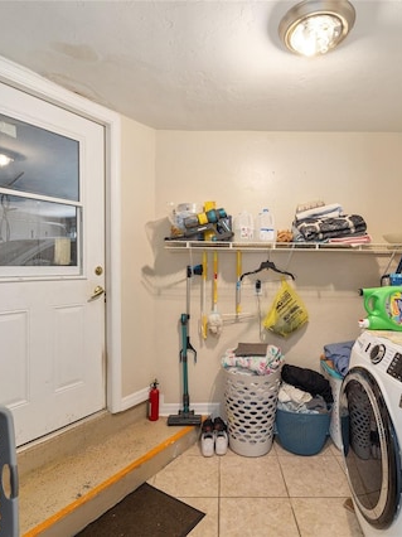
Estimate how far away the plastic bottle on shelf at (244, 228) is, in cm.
212.1
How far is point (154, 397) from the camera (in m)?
2.150
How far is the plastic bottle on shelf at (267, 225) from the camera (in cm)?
210.2
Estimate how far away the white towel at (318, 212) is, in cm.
209.0
